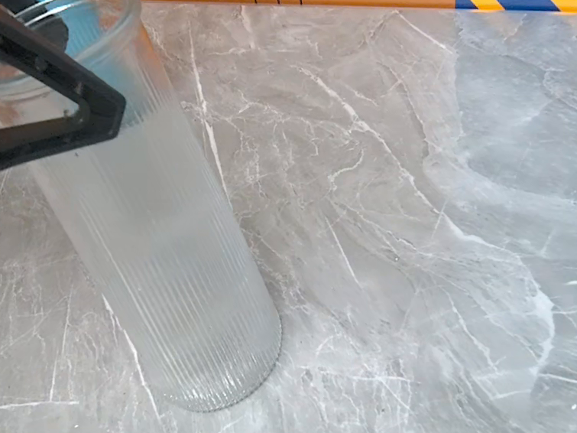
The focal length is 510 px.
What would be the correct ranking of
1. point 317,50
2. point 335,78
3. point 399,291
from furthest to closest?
1. point 317,50
2. point 335,78
3. point 399,291

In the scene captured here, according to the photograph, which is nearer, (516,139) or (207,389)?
(207,389)

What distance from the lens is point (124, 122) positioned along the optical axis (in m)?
0.20

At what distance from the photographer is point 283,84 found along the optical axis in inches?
20.90

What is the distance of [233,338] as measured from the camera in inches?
10.83

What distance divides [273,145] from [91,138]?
29.2cm

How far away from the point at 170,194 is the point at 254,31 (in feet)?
1.46

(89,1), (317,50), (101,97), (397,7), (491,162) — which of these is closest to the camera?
(101,97)

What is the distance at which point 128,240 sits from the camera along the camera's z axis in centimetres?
22.7

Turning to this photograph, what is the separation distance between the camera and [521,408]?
262 mm

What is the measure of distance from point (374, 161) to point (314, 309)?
14.1 cm

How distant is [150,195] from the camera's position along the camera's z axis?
8.67 inches

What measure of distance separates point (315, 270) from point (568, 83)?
0.880 feet

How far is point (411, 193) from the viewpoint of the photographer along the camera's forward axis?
385 mm

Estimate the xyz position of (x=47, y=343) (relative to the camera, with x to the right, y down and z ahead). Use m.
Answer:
(-0.170, 0.084, 0.355)

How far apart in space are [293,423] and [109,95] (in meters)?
0.19

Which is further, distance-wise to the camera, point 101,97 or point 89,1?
point 89,1

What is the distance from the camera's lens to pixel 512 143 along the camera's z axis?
0.40 m

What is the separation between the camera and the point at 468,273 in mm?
326

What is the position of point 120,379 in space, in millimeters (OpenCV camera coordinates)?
(-108, 98, 321)

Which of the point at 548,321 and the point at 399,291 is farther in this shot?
the point at 399,291

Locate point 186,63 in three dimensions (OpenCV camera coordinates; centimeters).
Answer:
(-12.0, -16.5, 60.4)

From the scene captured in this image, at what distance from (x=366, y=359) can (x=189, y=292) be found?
0.12 metres
